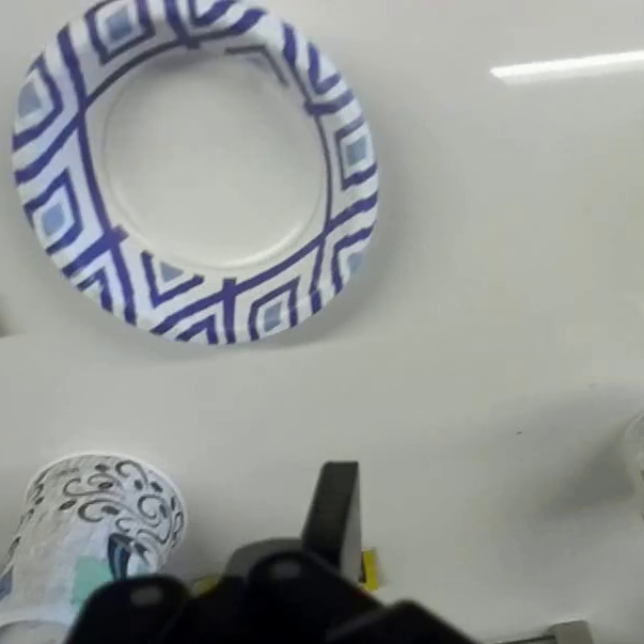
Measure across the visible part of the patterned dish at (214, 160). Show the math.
Actual size ≈ 14.9 cm
Edge pixels: (14, 172), (376, 172)
Size in pixels = 376 - 14 = 362 px
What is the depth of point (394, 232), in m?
0.388
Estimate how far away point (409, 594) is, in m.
0.507
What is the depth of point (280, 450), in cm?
44.2
